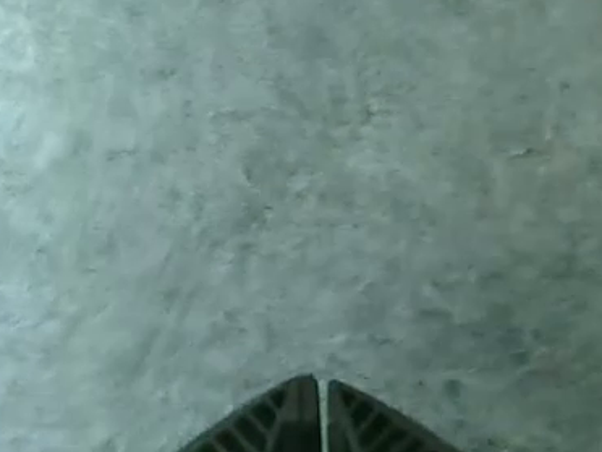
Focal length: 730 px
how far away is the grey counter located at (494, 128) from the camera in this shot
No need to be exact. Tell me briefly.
12 inches, roughly.
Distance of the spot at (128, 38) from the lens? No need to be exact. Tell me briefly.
Roughly 12 inches from the viewpoint.
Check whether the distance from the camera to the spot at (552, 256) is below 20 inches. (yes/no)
yes
